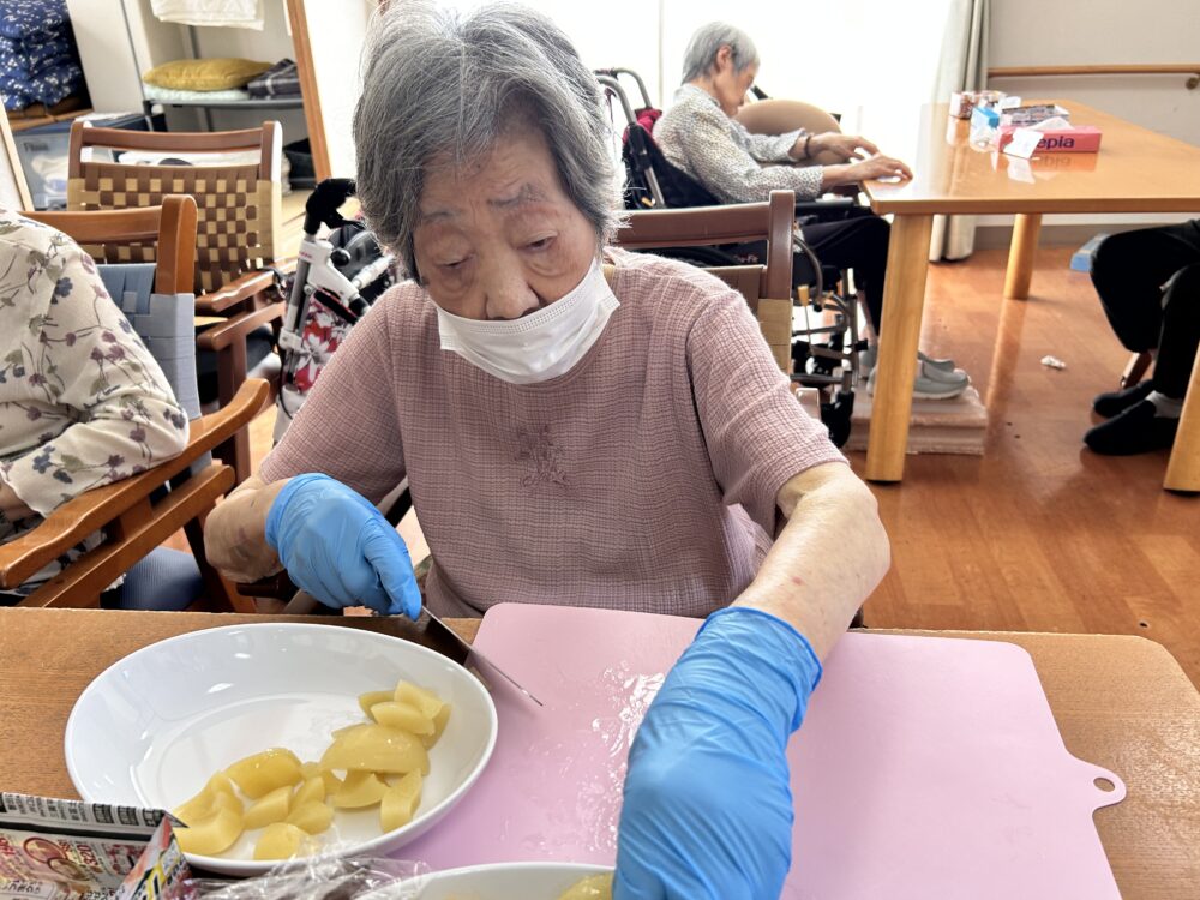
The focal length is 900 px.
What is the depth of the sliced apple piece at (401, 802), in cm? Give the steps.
Edges: (414, 771), (386, 832)
Real span ≈ 4.7 cm
Span in the image = √((414 − 386)² + (832 − 771)²) = 67 px
Distance = focal length × real span / span in the image = 900 × 4.7 / 67 = 63.1 cm
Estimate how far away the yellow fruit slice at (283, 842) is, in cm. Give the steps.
Edges: (254, 844), (315, 845)
Real span ≈ 3.9 cm
Span in the image = √((315 − 254)² + (845 − 844)²) = 61 px
Distance = focal length × real span / span in the image = 900 × 3.9 / 61 = 57.5 cm
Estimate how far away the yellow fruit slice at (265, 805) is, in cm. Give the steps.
Edges: (243, 817), (291, 801)
Real span ≈ 3.4 cm
Span in the image = √((291 − 243)² + (817 − 801)²) = 51 px
Distance = focal length × real span / span in the image = 900 × 3.4 / 51 = 60.0 cm
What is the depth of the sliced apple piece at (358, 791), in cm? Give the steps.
Edges: (332, 790), (386, 790)
Real span ≈ 3.9 cm
Span in the image = 386 − 332 = 54 px
Distance = focal length × real span / span in the image = 900 × 3.9 / 54 = 65.0 cm
